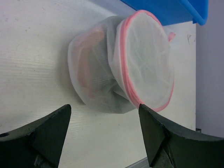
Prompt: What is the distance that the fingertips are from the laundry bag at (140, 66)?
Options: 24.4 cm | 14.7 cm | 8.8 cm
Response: 8.8 cm

